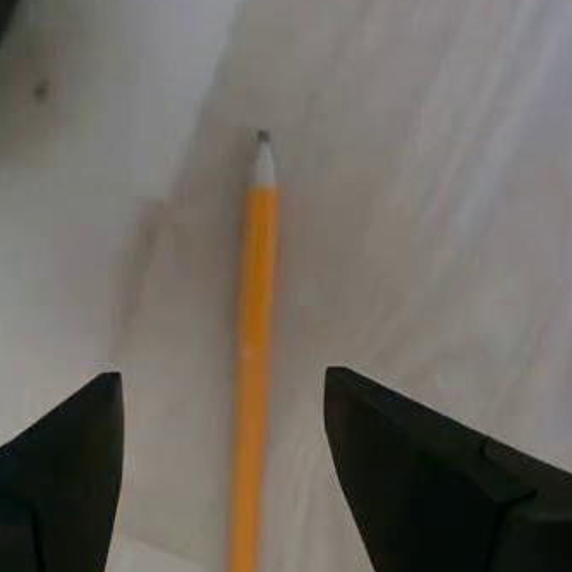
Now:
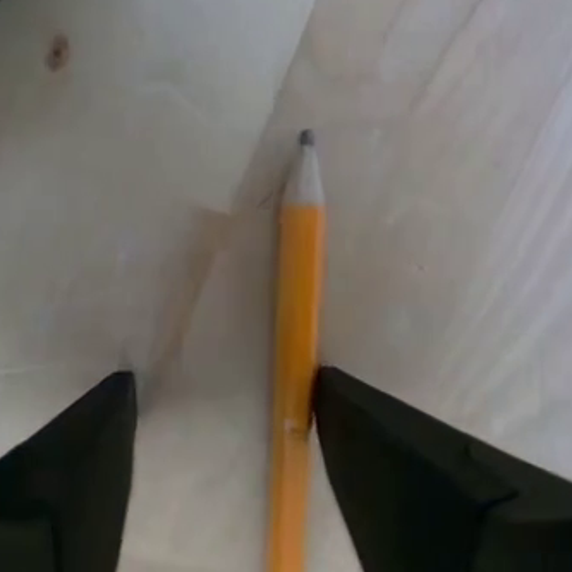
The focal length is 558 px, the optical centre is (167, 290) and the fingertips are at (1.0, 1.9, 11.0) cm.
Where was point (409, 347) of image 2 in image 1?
[320, 308]
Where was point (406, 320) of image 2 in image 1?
[313, 288]
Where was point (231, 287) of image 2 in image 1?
[171, 263]
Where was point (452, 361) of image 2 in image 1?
[353, 323]
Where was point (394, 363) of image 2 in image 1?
[307, 322]
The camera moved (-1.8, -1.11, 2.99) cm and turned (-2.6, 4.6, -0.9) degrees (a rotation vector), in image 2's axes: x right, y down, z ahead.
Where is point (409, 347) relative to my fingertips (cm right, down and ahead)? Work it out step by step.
In image 1: (320, 308)
Lens distortion: small
With the camera's turn undone = (320, 308) rotated by (2.6, -4.6, 0.9) degrees = (273, 285)
Parallax in x = 273 - 409 = -136 px
Pixels from centre = 273 - 167 = 106 px
Depth = (focal length * move right - pixels from centre * move ahead) / parallax = (558 * (-1.8) - 106 * 2.99) / (-136) = (-1004.4 - 316.94) / (-136) = -1321.34 / (-136) = 9.7 cm
Right of the camera = (x - centre x) * depth / focal length = (409 - 167) * 9.7 / 558 = 4.2 cm
Down from the camera = (y - centre y) * depth / focal length = (347 - 290) * 9.7 / 558 = 1.0 cm
From the fingertips = (right, down, depth) - fingertips = (4.2, 1.0, 9.7) - (1.0, 1.9, 11.0) = (3.2, -0.9, -1.3) cm
Would closing now pinch that exact spot? maybe
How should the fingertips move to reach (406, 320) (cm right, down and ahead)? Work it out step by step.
In image 1: (313, 288)
Lens distortion: small
With the camera's turn undone = (313, 288) rotated by (2.6, -4.6, 0.9) degrees = (266, 265)
Parallax in x = 266 - 406 = -140 px
Pixels from centre = 266 - 167 = 99 px
Depth = (focal length * move right - pixels from centre * move ahead) / parallax = (558 * (-1.8) - 99 * 2.99) / (-140) = (-1004.4 - 296.01) / (-140) = -1300.41 / (-140) = 9.3 cm
Right of the camera = (x - centre x) * depth / focal length = (406 - 167) * 9.3 / 558 = 4.0 cm
Down from the camera = (y - centre y) * depth / focal length = (320 - 290) * 9.3 / 558 = 0.5 cm
From the fingertips = (right, down, depth) - fingertips = (4.0, 0.5, 9.3) - (1.0, 1.9, 11.0) = (3.0, -1.4, -1.7) cm
Would closing now pinch that exact spot? no
